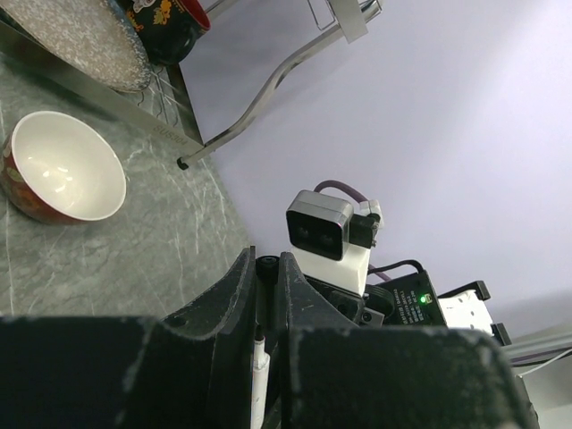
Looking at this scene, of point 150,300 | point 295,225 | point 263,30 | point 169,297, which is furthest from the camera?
point 263,30

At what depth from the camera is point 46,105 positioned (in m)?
0.412

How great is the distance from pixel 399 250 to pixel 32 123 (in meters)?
0.638

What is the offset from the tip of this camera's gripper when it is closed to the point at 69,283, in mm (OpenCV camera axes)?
(-214, 51, 205)

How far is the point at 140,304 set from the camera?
42.4 cm

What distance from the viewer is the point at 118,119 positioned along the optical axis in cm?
51.7

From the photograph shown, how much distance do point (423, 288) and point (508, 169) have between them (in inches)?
19.10

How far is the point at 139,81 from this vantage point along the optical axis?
50.8cm

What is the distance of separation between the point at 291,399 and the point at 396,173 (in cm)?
70.5

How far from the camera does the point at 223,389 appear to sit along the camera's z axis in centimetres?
5.8

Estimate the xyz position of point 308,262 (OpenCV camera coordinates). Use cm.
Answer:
(1.7, 3.3, 25.4)

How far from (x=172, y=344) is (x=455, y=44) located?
29.10 inches

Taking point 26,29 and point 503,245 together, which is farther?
point 503,245

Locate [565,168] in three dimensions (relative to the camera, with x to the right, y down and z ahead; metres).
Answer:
(0.504, -0.087, 0.622)

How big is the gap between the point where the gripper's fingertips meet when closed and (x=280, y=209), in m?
0.619

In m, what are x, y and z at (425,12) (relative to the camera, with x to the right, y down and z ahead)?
(0.254, -0.366, 0.622)

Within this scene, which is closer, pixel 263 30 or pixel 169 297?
pixel 169 297

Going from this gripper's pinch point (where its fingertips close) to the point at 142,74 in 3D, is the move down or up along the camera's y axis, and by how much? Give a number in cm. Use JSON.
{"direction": "up", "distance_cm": 23.3}

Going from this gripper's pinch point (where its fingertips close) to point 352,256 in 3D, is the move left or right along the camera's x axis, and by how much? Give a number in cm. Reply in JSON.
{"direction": "right", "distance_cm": 5.3}

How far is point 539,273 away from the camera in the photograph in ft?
2.191

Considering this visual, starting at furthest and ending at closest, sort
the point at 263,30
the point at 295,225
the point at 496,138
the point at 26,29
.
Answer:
the point at 263,30
the point at 496,138
the point at 26,29
the point at 295,225

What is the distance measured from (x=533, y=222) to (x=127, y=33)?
0.785 m

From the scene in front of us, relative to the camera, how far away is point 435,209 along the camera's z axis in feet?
2.259

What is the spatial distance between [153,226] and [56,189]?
0.145 m

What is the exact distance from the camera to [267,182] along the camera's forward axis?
761mm

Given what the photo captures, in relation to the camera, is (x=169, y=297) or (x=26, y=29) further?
(x=169, y=297)

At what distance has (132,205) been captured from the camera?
475mm
